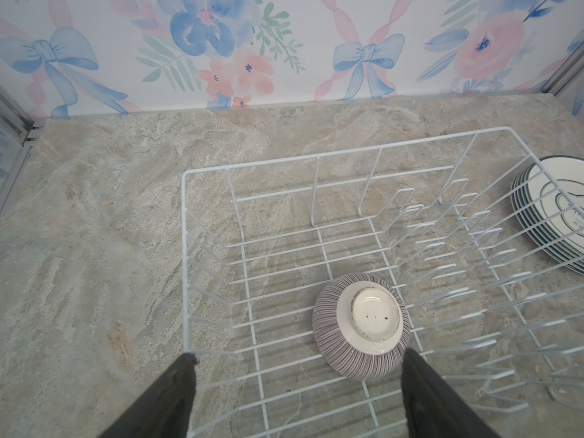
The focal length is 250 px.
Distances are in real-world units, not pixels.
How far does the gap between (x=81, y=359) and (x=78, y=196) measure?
0.765 ft

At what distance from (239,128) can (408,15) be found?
0.367m

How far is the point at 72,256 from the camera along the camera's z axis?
13.59 inches

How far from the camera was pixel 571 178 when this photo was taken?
41.7 cm

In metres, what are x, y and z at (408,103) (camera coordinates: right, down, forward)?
(0.259, -0.239, 0.546)

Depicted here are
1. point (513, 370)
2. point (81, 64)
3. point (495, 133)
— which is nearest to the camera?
point (513, 370)

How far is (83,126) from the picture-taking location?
0.463m

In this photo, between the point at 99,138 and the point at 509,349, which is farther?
the point at 99,138

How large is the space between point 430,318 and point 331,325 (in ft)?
0.535

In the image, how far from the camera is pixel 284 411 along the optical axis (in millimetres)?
270

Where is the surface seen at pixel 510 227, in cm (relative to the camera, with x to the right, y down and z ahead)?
(36.4, 1.3, 40.6)

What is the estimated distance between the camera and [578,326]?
333 mm

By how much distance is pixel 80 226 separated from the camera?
0.367 m

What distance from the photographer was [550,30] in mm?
519

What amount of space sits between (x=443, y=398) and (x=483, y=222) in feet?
1.444

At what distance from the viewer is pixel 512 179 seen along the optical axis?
456mm

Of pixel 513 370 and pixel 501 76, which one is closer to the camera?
pixel 513 370
